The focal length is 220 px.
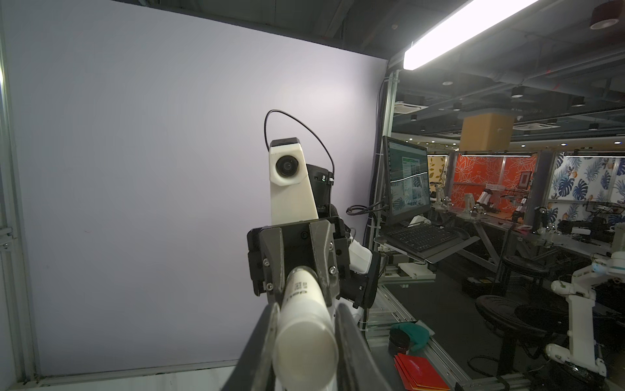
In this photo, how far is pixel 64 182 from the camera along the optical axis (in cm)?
58.5

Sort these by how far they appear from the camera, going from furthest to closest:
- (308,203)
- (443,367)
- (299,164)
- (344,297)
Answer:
(443,367)
(344,297)
(308,203)
(299,164)

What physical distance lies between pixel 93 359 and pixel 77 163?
1.821ft

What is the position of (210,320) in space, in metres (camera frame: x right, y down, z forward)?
(-0.317, 0.391, 0.714)

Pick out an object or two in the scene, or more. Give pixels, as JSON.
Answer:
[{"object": "stick", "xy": [305, 294]}]

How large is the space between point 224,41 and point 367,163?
53.9cm

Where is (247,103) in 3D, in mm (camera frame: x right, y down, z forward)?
(-173, -242, 639)

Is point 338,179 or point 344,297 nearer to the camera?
point 344,297

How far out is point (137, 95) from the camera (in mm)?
585

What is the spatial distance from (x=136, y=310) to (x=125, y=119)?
1.728 ft

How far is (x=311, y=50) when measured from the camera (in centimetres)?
64.7

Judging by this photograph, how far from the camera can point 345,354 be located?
0.06m

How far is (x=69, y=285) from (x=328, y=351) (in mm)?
901

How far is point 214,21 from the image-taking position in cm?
58.8

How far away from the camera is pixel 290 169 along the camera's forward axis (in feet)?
0.67

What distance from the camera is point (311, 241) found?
0.21 m

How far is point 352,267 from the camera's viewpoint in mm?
481

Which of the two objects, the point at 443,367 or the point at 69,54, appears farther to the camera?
the point at 443,367
